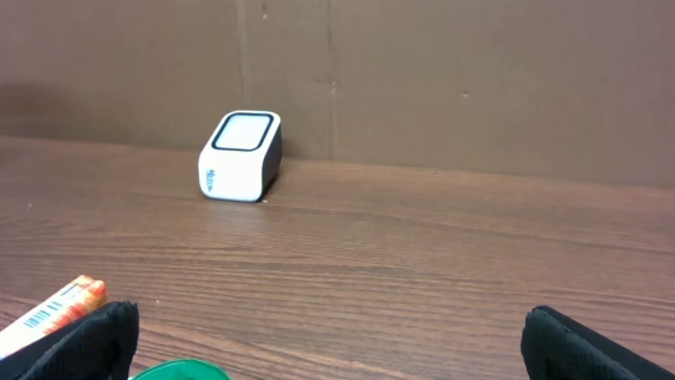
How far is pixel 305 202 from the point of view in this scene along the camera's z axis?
0.54m

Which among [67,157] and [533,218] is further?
[67,157]

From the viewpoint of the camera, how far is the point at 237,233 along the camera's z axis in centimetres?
46.9

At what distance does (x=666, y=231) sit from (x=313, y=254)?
400mm

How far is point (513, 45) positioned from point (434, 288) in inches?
13.57

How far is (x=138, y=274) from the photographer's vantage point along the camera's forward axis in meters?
0.40

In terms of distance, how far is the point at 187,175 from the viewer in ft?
2.03

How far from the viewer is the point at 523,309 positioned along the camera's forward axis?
0.35 metres

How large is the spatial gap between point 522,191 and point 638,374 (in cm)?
52.8

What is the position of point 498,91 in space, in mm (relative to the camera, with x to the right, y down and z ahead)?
(222, -136, 554)

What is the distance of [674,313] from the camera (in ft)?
1.15

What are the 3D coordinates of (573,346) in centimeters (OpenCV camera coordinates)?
(4.4, 2.9, 7.7)

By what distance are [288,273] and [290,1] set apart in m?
0.39

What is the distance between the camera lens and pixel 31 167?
65.4 cm

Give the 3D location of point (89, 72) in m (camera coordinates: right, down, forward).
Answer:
(-0.446, -0.211, 0.706)

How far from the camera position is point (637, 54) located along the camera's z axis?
49.5 cm

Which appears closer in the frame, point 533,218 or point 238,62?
point 533,218

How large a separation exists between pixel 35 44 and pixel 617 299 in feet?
3.08

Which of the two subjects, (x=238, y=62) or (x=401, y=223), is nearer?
(x=401, y=223)

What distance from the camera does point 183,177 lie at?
60.9 centimetres

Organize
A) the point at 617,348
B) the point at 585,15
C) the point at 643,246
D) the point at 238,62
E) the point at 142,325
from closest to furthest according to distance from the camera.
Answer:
the point at 617,348, the point at 142,325, the point at 643,246, the point at 585,15, the point at 238,62

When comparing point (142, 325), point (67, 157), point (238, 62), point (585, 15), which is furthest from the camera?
point (67, 157)

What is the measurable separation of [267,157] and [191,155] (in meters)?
0.22
